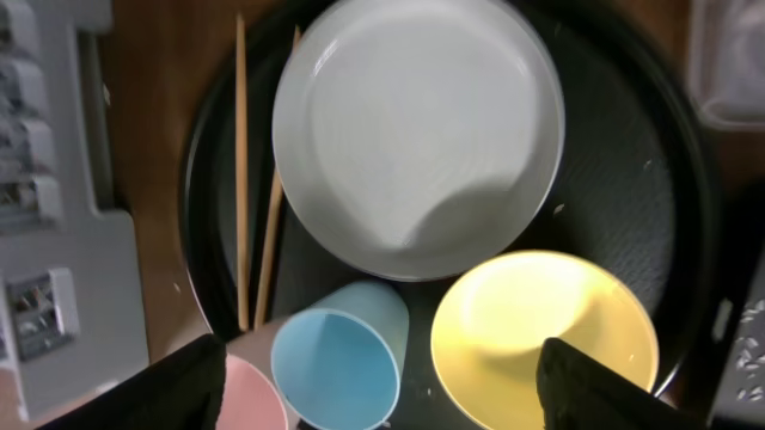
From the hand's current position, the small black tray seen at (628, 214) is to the right.
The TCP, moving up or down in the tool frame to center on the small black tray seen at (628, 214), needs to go 2.8cm down.
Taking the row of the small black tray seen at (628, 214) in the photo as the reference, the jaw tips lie below it.
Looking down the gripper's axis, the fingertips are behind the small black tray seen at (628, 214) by 14.6cm.
